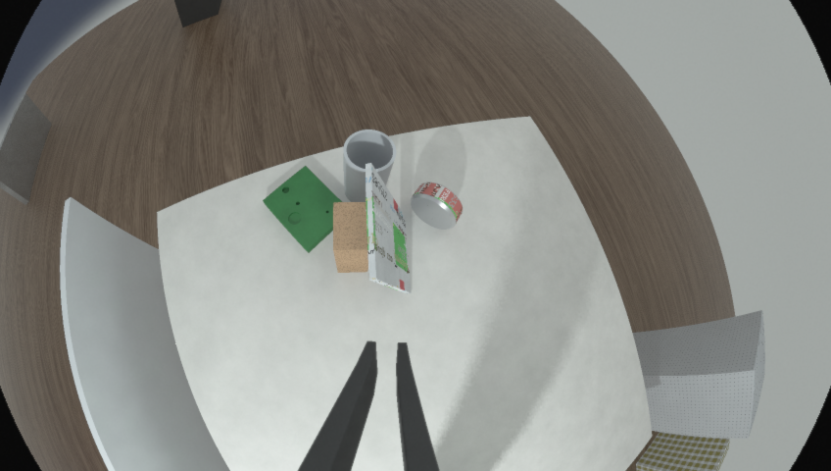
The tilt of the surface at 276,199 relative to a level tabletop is 0°.
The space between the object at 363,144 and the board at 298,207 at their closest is 1.5 cm.
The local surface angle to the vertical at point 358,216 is 90°.
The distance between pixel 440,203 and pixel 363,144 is 15.1 cm.
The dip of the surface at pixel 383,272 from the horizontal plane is 66°.
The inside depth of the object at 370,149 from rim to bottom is 11.5 cm.
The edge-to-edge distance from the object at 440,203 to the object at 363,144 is 4.6 cm.
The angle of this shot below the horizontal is 67°.
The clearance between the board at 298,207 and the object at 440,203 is 9.9 cm.
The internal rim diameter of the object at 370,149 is 6.6 cm.
